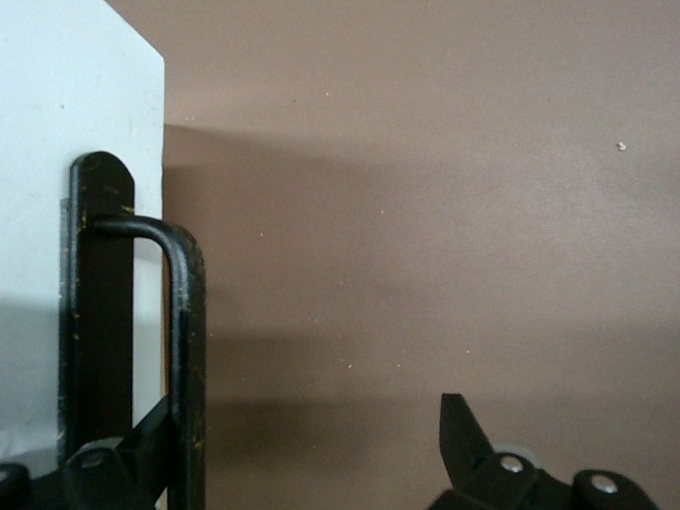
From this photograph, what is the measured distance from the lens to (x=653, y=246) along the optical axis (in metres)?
0.26

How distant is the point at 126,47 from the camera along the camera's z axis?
172 mm

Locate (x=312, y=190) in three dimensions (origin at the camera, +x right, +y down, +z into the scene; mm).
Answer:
(-19, -44, 287)

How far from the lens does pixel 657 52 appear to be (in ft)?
0.87

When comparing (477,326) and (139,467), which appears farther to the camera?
(477,326)

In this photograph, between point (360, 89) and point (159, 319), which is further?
point (360, 89)

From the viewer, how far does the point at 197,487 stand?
0.13 metres

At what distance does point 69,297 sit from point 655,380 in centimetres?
31.9

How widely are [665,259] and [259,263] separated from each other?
264 millimetres

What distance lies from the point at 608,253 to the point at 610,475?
207 mm

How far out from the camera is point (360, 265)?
0.28 meters

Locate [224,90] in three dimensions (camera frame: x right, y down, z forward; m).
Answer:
(-0.082, -0.116, 0.296)

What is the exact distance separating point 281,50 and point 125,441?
0.870 ft

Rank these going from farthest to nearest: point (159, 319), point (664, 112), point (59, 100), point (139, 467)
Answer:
point (664, 112) → point (159, 319) → point (59, 100) → point (139, 467)

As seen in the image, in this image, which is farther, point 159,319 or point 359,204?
point 359,204

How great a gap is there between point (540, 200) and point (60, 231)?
26.1cm

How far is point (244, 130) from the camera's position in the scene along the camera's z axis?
294 millimetres

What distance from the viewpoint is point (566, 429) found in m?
0.26

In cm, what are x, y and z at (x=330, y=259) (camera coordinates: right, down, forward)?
(-0.6, 0.3, 28.4)

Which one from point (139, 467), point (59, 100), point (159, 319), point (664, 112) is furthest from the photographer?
point (664, 112)

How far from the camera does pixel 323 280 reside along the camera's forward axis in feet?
0.93

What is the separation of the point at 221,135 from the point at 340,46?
0.10 meters

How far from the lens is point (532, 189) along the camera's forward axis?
271 mm
